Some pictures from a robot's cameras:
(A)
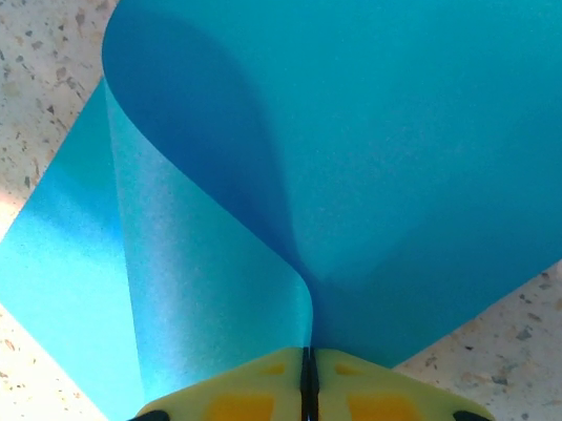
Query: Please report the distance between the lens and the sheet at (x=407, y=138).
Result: It's about 7.8 cm away.
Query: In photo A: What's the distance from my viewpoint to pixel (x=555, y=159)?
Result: Depth: 7.0 cm.
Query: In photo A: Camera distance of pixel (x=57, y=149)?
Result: Maybe 11.0 cm.
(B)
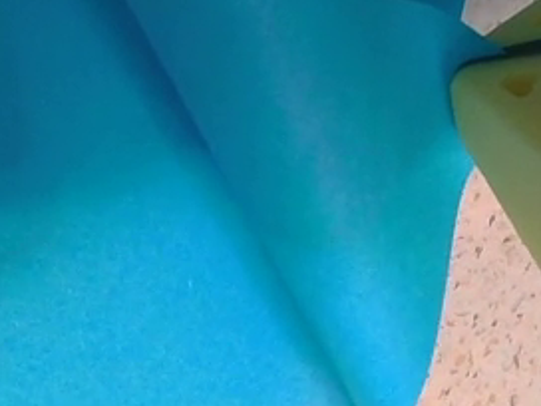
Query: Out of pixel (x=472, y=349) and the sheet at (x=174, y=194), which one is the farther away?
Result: Pixel (x=472, y=349), it's more distant.
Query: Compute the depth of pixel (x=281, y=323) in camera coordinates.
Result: 15.1 cm.
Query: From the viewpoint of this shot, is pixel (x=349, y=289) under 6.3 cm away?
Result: No.
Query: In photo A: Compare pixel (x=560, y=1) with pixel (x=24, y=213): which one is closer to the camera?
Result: Pixel (x=560, y=1) is in front.
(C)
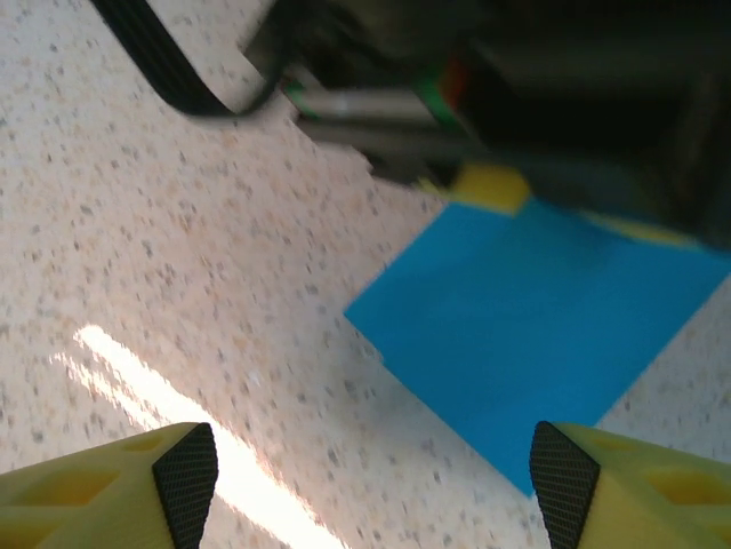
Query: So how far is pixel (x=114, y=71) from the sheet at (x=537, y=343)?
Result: About 19.4 cm apart.
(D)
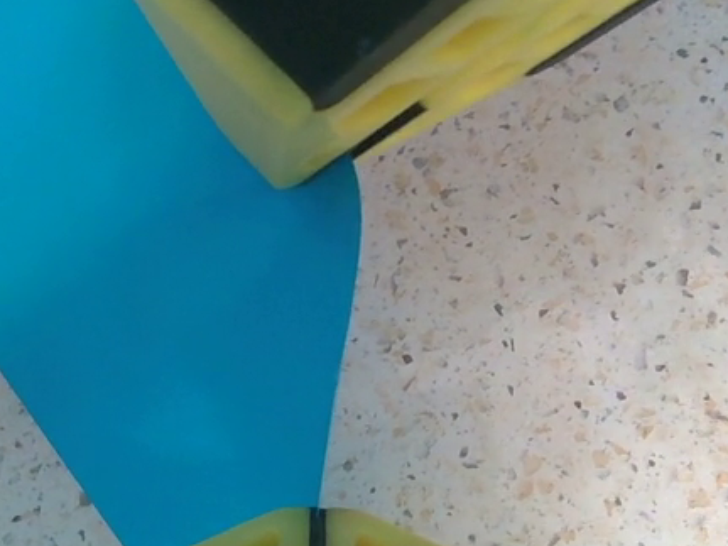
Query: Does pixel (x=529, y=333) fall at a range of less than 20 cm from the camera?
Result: Yes.
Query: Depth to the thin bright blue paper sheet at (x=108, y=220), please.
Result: 14.4 cm, roughly.
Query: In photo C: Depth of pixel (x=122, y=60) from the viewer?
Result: The depth is 17.3 cm.
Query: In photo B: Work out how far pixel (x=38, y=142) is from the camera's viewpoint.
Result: It's roughly 11.2 cm from the lens.
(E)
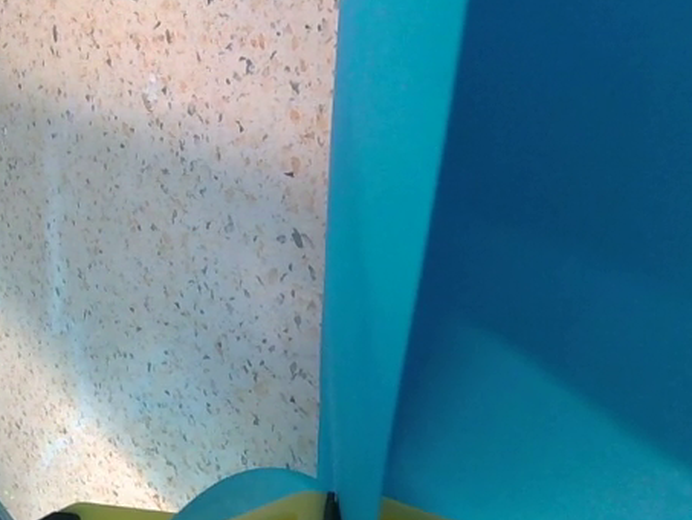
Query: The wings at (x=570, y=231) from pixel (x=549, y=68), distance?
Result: Roughly 2.5 cm.
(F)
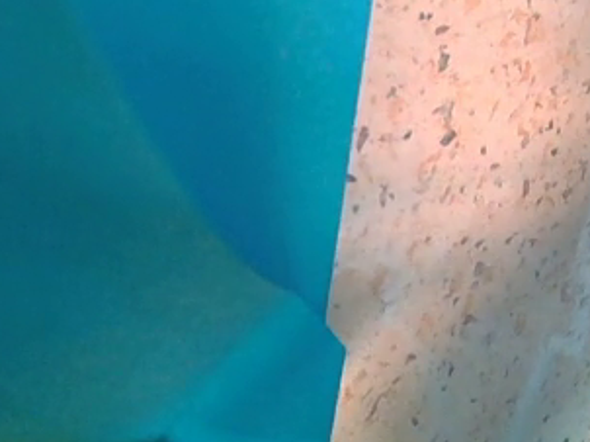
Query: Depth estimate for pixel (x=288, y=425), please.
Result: The depth is 10.1 cm.
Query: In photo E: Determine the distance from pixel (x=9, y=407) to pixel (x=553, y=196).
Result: Around 34.2 cm, point to point.
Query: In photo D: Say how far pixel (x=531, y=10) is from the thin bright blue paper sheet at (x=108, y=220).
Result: Somewhere around 10.7 cm.
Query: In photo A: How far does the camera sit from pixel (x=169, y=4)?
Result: Maybe 8.7 cm.
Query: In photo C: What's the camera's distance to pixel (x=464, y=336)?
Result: 16.7 cm from the camera.
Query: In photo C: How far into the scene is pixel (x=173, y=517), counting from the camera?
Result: 7.5 cm.
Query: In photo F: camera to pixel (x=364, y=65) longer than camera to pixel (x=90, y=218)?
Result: Yes.
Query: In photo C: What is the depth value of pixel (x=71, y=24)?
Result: 17.4 cm, roughly.
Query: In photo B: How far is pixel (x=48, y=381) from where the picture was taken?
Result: Somewhere near 12.6 cm.
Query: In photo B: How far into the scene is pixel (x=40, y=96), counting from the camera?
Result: Maybe 11.0 cm.
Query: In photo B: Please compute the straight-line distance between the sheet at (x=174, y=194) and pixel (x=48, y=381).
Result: 3.7 cm
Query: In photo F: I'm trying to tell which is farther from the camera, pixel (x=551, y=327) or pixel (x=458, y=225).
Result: Looks like pixel (x=551, y=327).
